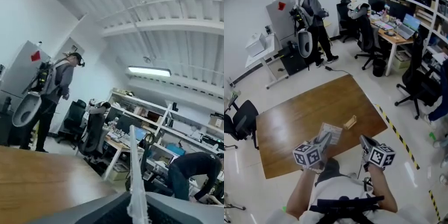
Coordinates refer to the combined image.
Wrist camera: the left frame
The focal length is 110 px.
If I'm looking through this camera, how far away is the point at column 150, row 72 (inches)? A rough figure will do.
101 in
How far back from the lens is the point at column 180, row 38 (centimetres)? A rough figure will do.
169 cm
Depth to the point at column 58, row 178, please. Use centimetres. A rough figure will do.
40 cm
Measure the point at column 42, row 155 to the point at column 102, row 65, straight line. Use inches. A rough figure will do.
119 in
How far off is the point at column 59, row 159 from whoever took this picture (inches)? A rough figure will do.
22 in
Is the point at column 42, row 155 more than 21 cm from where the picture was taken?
yes
